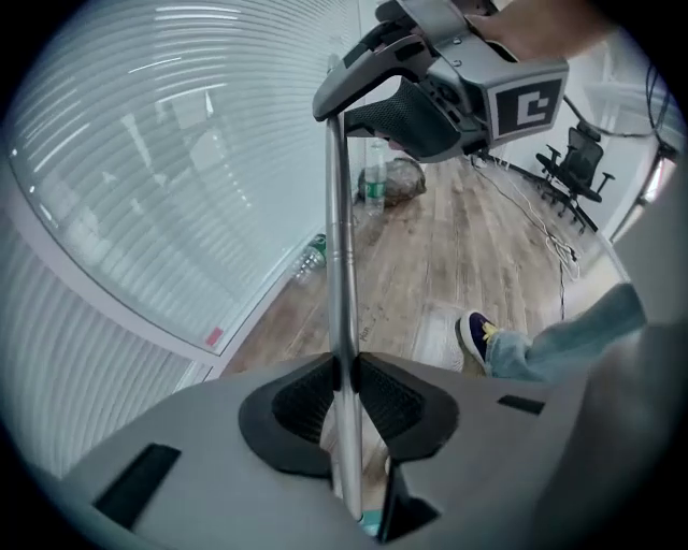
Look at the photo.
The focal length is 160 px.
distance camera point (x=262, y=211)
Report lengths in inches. About 14.9 in.
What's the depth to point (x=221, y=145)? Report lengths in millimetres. About 222 mm.
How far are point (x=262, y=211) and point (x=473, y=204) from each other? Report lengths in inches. About 45.5 in.
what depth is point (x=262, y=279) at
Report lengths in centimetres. About 45.1 cm.
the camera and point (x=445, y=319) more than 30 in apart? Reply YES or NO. NO.
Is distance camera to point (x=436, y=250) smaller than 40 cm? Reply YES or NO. NO.
